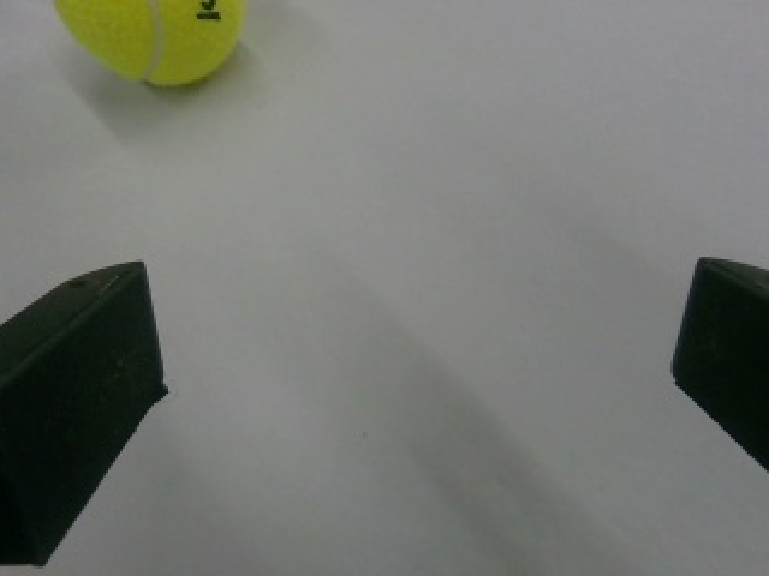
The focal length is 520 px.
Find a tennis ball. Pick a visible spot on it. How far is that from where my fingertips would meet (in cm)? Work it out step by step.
Where the fingertips would meet: pixel (420, 318), depth ≈ 11.2 cm
Tennis ball: pixel (162, 42), depth ≈ 18.3 cm
Forward = object depth - fingertip depth = 18.3 - 11.2 = 7.1 cm
Right of the fingertips ≈ -8.5 cm
Down from the fingertips ≈ -9.3 cm
Straight-line distance = √(forward² + right² + down²) = √(7.1² + (-8.5)² + (-9.3)²) = 14.5 cm
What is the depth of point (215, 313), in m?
0.172
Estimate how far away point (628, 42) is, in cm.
22.8
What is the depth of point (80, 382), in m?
0.068
